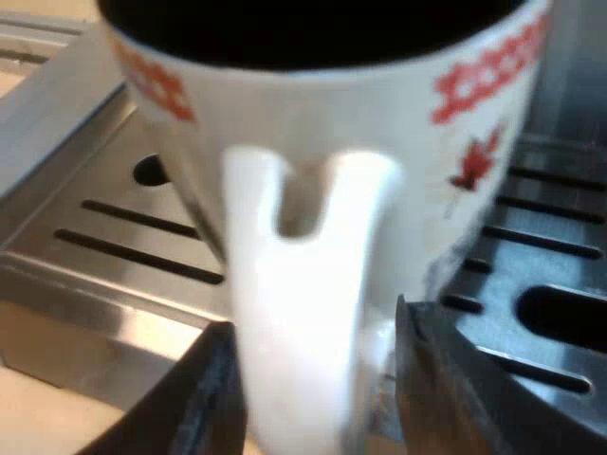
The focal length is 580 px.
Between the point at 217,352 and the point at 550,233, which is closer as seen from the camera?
the point at 217,352

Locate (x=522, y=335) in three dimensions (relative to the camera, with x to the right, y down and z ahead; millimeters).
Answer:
(60, 28, 167)

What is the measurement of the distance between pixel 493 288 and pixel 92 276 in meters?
0.129

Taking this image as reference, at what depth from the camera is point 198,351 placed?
10.1 centimetres

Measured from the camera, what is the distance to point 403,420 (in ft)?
0.426

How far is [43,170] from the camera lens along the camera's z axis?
0.781 feet

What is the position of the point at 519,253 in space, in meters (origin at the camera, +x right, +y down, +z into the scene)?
(0.067, 0.005, 0.188)

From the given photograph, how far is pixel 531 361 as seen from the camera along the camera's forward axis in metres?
0.161

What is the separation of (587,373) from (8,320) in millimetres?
180

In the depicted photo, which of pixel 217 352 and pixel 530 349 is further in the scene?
pixel 530 349

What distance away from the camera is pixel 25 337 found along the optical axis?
201mm

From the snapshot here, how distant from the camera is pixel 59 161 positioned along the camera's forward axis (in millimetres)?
242

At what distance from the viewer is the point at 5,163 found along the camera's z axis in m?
0.244

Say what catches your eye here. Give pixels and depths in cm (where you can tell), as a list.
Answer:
- mug (313,123)
- drip tray (114,237): 20.5 cm

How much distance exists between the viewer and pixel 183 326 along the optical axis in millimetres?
176

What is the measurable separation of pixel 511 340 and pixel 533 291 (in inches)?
0.86

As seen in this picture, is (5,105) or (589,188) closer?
(589,188)

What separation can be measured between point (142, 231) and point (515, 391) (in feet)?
0.501
